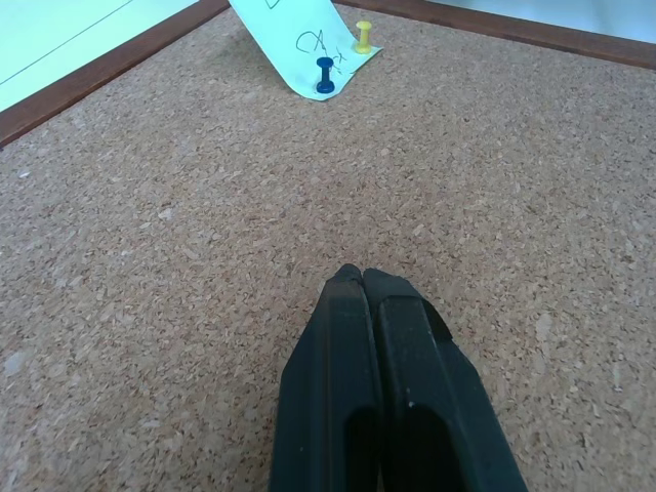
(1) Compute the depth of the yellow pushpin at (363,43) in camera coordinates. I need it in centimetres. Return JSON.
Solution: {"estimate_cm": 18.1}
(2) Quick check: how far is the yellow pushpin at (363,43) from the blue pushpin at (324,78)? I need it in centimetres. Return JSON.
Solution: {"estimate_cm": 3.6}
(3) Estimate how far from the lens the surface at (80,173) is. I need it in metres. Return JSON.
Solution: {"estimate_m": 0.139}
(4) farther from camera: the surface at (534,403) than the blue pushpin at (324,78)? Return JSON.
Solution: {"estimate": false}
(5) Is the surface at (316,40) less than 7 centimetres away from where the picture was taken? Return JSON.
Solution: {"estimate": false}
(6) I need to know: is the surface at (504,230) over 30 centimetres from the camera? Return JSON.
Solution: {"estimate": false}
